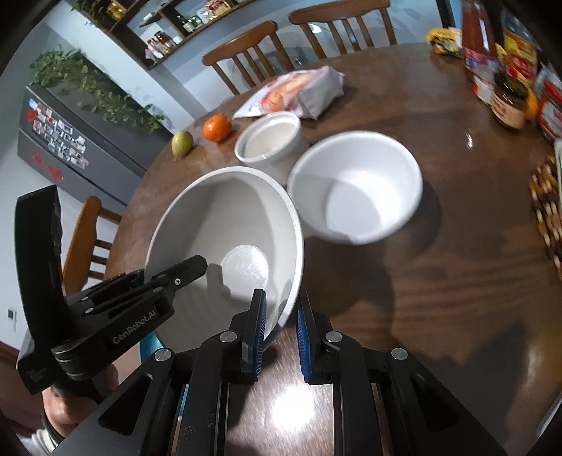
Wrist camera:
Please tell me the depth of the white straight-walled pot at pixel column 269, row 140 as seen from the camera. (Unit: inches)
10.2 inches.
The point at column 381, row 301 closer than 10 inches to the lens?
Yes.
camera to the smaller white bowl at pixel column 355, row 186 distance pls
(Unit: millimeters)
213 millimeters.
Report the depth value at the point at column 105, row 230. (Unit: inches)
58.3 inches.
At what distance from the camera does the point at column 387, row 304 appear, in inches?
6.3 inches.
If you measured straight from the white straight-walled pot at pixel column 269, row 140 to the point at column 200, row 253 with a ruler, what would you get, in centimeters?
16.8 centimeters.
